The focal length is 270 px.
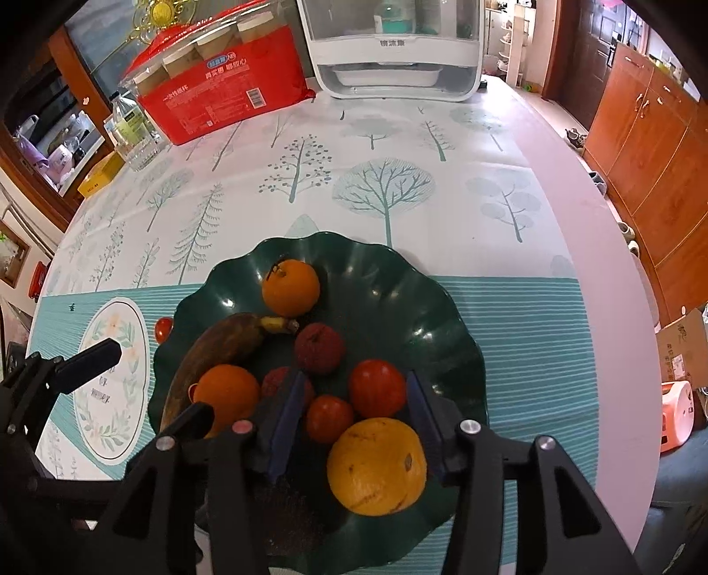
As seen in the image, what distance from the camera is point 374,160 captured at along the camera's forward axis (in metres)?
0.263

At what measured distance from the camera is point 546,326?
17.0 cm

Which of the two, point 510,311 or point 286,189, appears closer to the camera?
point 510,311

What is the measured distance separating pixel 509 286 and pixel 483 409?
103mm

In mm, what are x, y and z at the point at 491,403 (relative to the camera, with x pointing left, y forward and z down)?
(-92, 157, 67)

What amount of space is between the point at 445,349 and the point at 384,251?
0.251 feet

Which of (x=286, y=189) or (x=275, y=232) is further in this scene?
(x=286, y=189)

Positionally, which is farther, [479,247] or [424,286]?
[479,247]

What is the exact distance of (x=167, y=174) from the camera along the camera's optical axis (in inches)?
13.31

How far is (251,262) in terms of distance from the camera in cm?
19.9

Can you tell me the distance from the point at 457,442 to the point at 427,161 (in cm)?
27.1

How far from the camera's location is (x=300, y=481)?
14.4 cm

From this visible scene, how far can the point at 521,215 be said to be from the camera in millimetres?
212

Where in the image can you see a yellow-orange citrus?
(377, 467)

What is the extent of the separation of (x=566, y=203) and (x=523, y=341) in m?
0.180

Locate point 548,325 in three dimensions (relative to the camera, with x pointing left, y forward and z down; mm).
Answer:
(-149, 170, 16)

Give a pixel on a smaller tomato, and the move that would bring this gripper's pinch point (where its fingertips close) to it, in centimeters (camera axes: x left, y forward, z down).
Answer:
[330,418], offset (1.5, 1.1, 2.7)

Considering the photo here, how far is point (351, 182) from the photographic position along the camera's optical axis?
0.251 m

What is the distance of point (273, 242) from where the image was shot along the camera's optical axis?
0.198 m

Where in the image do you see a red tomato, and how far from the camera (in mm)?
(377, 388), 144 mm
